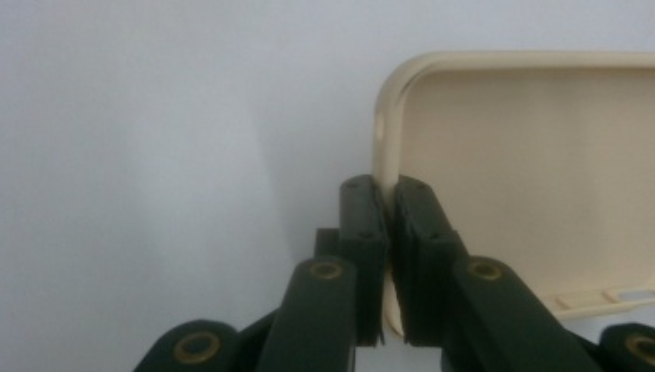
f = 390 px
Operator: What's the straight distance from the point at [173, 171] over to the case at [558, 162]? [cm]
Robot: Roughly 12 cm in a straight line.
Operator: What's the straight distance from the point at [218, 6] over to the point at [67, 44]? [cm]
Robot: Roughly 6 cm in a straight line.
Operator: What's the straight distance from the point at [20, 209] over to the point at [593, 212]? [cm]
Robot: Roughly 17 cm in a straight line.
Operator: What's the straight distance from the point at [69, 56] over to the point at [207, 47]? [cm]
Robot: Roughly 5 cm in a straight line.
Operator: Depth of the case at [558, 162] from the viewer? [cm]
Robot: Depth: 9 cm.
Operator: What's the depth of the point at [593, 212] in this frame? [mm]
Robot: Somewhere near 98 mm.
